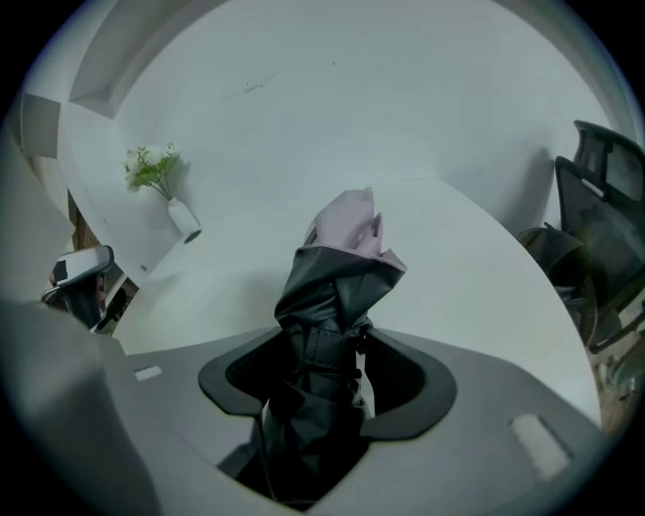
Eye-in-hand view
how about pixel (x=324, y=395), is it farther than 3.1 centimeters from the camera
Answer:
Yes
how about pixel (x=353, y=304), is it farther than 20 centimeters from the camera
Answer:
No
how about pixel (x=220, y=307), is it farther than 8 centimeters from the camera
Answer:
Yes
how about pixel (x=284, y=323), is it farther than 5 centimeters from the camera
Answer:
Yes
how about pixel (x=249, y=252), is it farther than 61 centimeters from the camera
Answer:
No
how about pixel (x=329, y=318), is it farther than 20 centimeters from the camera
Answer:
No
